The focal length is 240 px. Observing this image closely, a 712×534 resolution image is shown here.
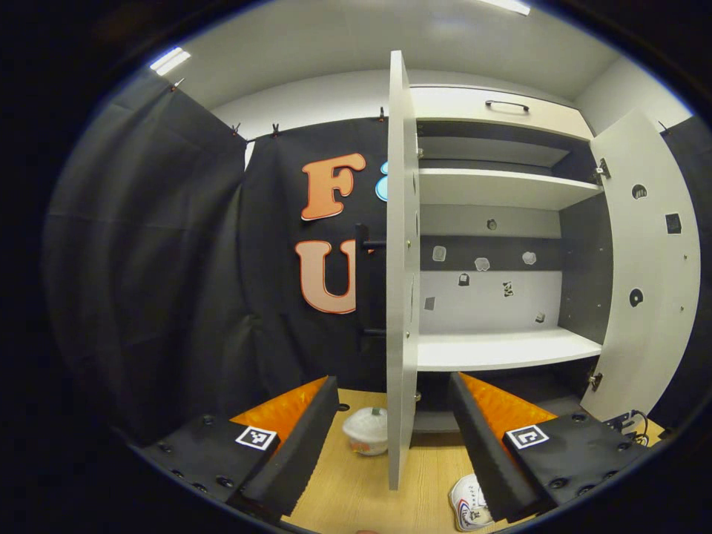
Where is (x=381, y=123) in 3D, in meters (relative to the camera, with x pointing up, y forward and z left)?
(0.802, 0.966, -0.094)

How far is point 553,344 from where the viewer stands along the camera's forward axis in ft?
1.388

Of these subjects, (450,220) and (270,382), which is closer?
(450,220)

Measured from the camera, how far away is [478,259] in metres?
0.673

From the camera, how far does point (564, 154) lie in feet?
1.453

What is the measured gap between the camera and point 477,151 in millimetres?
596

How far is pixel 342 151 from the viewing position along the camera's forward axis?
3.251 ft

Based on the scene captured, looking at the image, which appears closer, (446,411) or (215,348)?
(446,411)

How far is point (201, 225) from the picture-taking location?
0.861 meters

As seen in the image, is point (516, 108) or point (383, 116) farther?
point (383, 116)

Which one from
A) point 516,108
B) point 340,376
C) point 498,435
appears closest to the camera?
point 498,435

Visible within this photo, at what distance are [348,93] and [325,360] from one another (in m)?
1.719

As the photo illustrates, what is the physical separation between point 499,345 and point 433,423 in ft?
0.941

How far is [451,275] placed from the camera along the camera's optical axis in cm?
69.8

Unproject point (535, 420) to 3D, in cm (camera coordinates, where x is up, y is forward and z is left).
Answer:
(-8.6, 6.5, -8.1)

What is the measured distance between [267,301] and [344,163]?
78.0cm

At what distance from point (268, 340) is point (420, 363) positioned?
0.791 metres

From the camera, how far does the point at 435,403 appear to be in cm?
51.1

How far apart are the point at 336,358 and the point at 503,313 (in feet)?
2.298

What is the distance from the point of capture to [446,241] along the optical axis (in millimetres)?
698

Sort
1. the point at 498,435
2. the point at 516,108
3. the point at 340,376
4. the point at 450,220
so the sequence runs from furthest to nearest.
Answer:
the point at 340,376
the point at 450,220
the point at 516,108
the point at 498,435

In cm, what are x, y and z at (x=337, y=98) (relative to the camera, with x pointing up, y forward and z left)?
(121.8, 115.2, 18.0)

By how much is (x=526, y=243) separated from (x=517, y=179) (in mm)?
326
